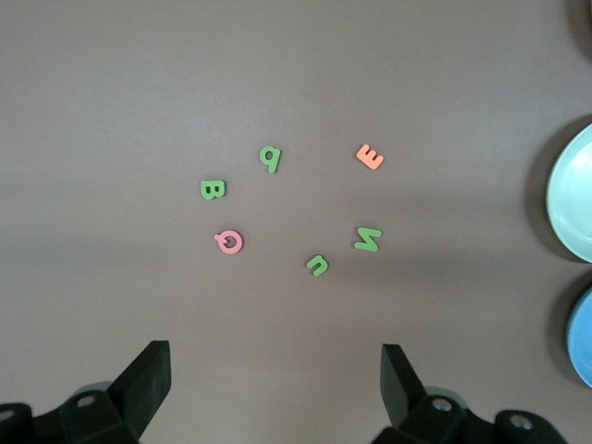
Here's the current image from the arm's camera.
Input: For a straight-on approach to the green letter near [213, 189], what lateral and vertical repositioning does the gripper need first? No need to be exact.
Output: Left 10 cm / up 8 cm.
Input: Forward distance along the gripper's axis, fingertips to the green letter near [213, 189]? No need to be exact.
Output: 32 cm.
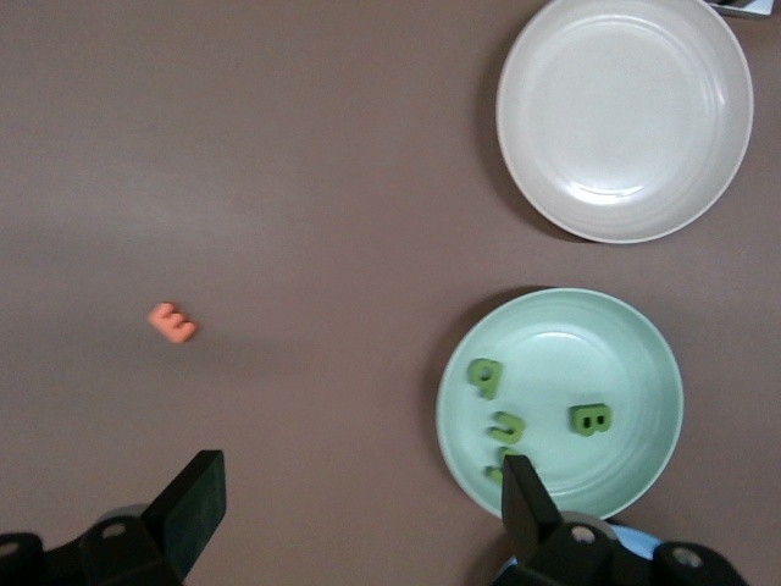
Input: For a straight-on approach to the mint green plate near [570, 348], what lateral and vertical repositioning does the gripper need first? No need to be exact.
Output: Right 16 cm / up 0 cm.
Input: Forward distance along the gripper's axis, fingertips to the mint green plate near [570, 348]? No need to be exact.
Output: 23 cm.
